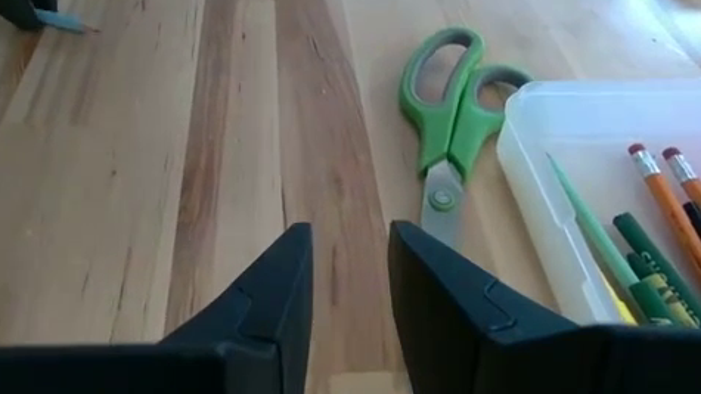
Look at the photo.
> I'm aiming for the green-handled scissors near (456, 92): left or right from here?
Right, I think.
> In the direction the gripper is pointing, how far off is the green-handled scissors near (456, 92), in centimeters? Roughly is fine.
15 centimeters.
